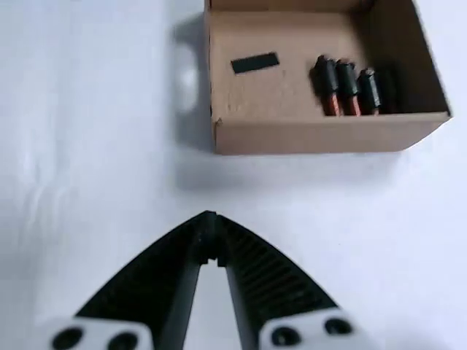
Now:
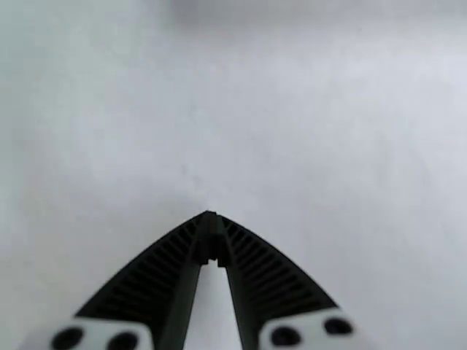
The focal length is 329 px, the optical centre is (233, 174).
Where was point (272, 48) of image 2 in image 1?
[222, 199]
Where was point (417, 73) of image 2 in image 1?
[292, 209]
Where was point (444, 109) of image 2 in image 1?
[306, 227]
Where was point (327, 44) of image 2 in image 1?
[249, 197]
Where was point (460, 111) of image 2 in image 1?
[314, 227]
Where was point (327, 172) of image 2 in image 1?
hidden
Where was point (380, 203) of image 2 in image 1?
hidden
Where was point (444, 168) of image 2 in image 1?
[309, 256]
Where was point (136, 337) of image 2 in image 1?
on the gripper
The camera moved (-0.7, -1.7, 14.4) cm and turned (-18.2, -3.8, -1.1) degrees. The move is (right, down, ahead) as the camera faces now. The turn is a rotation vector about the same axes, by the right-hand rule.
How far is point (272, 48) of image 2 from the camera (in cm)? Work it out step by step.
Same point in image 1: (222, 199)
Lens distortion: small
With the camera's turn undone = (222, 199) rotated by (18.2, 3.8, 1.1) degrees = (245, 93)
Disparity in y = 93 - 48 = 45 px
Pixels from centre = 93 - 174 = -81 px
Depth = (focal length × move down - pixels from centre × move ahead) / disparity = (329 × (-1.7) - (-81) × 14.4) / 45 = (-559.3 - (-1166.4)) / 45 = 607.1 / 45 = 13.5 cm
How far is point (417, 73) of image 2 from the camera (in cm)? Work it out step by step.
Same point in image 1: (292, 209)
Lens distortion: small
With the camera's turn undone = (292, 209) rotated by (18.2, 3.8, 1.1) degrees = (317, 104)
Disparity in x = 317 - 417 = -100 px
Pixels from centre = 317 - 233 = 84 px
Depth = (focal length × move right - pixels from centre × move ahead) / disparity = (329 × (-0.7) - 84 × 14.4) / (-100) = (-230.3 - 1209.6) / (-100) = -1439.9 / (-100) = 14.4 cm
